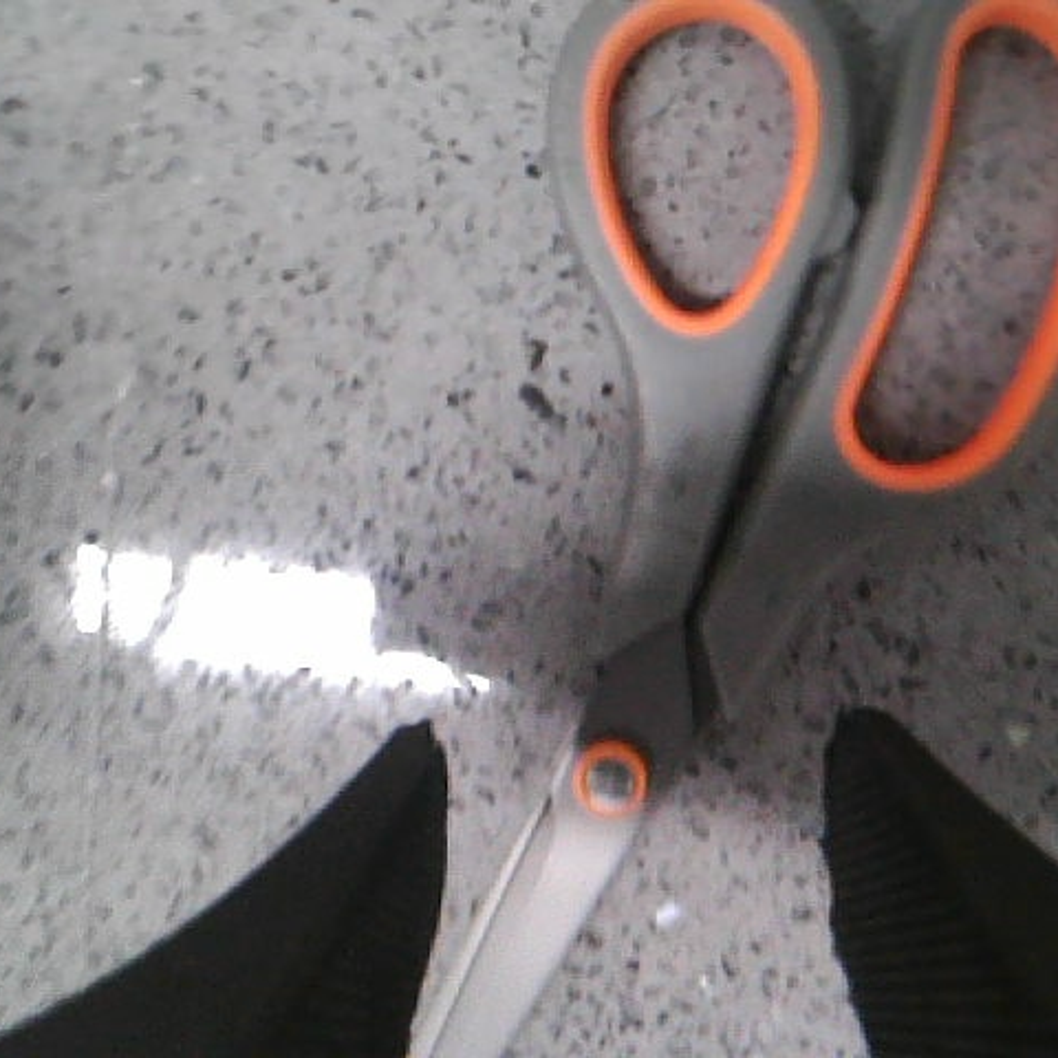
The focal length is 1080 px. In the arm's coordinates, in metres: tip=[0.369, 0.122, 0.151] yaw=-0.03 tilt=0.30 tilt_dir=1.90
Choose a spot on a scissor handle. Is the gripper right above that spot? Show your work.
Scissor handle: at (827, 494)
Where the gripper would land: (675, 718)
Error right in the image: about 0.021 m
Error up in the image: about 0.031 m
Image right, in the arm's axes = (cos(yaw), sin(yaw)) = (cos(-0.03), sin(-0.03)) = (1.000, -0.030)
Image up, in the arm's axes = (-sin(yaw), cos(yaw)) = (0.030, 1.000)
Move = error right * image right + error up * image up = 0.021 * (1.000, -0.030) + 0.031 * (0.030, 1.000) = (0.022, 0.030) m
Target = tip + move = (0.369, 0.122) + (0.022, 0.030) = (0.391, 0.152) m
Distance to move = sqrt(0.022^2 + 0.030^2) = 0.037 m
Lined up (within 0.02 m)? 0.037 >= 0.02, so no
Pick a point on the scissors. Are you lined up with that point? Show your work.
Scissors: at (750, 497)
Where the gripper would land: (675, 718)
Error right in the image: about 0.010 m
Error up in the image: about 0.030 m
Image right, in the arm's axes = (cos(yaw), sin(yaw)) = (cos(-0.03), sin(-0.03)) = (1.000, -0.030)
Image up, in the arm's axes = (-sin(yaw), cos(yaw)) = (0.030, 1.000)
Move = error right * image right + error up * image up = 0.010 * (1.000, -0.030) + 0.030 * (0.030, 1.000) = (0.011, 0.030) m
Target = tip + move = (0.369, 0.122) + (0.011, 0.030) = (0.380, 0.152) m
Distance to move = sqrt(0.011^2 + 0.030^2) = 0.032 m
Lined up (within 0.02 m)? 0.032 >= 0.02, so no
